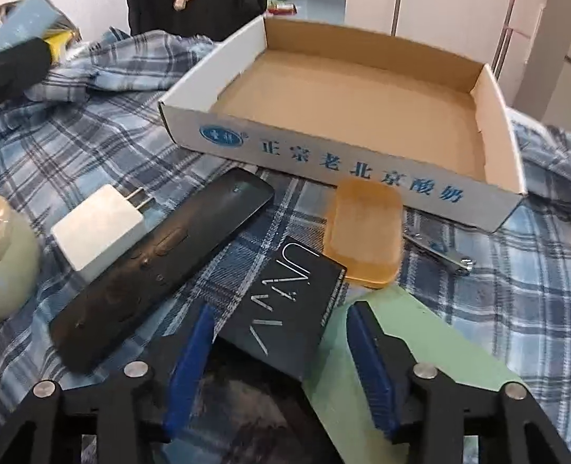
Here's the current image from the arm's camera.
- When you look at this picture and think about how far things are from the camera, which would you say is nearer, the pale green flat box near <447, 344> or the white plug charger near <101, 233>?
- The pale green flat box is the nearer one.
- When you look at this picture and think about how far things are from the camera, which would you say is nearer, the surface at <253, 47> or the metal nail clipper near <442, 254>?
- The metal nail clipper near <442, 254> is the nearer one.
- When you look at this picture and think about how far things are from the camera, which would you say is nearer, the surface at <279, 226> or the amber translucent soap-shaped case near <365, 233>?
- The amber translucent soap-shaped case near <365, 233> is the nearer one.
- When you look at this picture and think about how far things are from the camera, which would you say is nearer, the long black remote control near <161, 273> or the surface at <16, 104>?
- The long black remote control near <161, 273> is the nearer one.
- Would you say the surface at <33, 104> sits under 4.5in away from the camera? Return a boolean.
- false
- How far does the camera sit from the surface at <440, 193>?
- Estimated at 7.1in.
